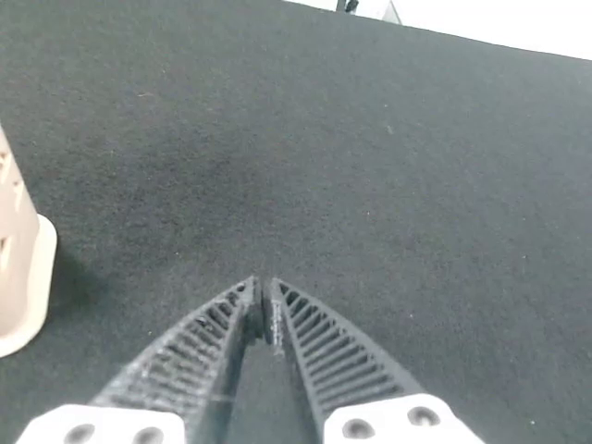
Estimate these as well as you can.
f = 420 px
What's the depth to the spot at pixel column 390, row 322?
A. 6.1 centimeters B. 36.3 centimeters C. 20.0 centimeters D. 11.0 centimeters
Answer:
C.
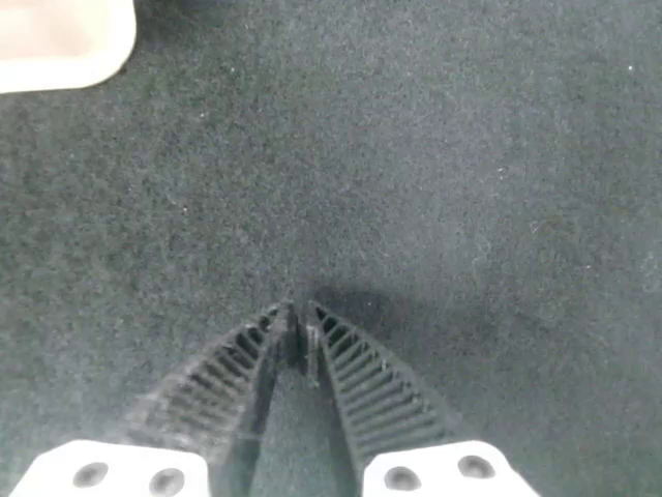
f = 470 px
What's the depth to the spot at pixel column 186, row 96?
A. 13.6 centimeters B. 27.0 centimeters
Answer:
A.
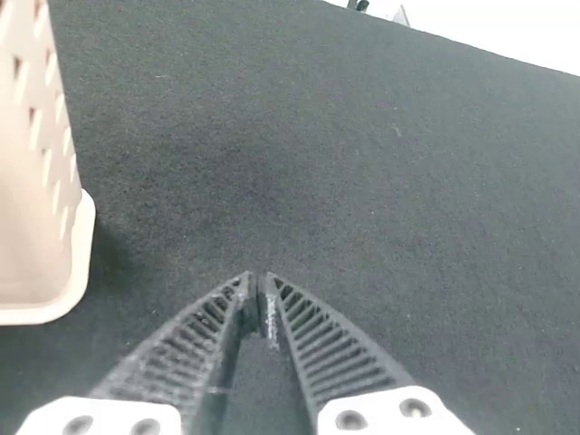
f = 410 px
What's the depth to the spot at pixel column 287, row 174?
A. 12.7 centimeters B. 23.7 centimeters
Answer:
B.
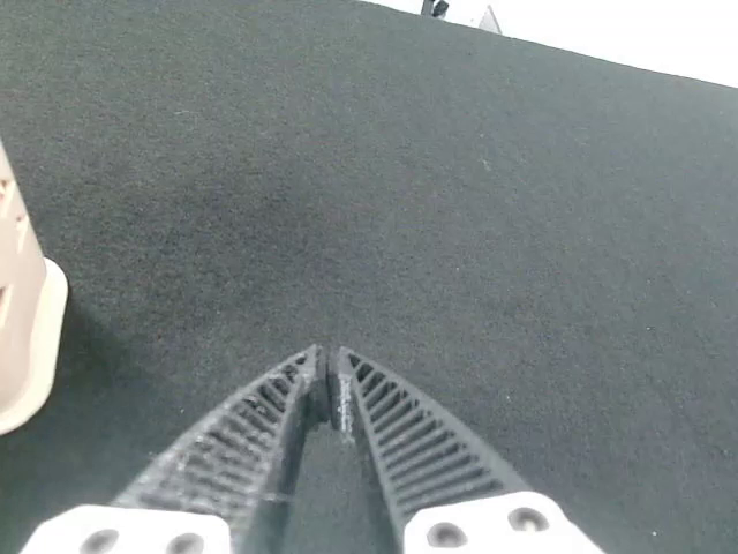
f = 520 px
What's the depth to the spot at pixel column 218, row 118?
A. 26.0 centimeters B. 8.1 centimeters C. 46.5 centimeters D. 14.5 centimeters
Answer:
A.
